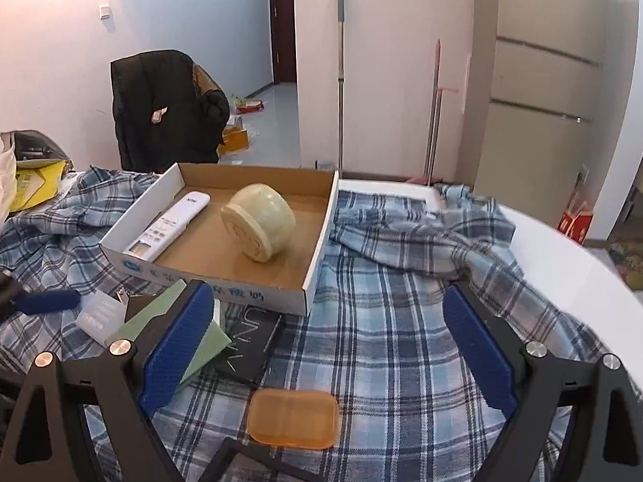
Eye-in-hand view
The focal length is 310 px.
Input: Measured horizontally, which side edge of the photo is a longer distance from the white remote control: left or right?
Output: right
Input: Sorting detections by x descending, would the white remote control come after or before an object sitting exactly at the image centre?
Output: after
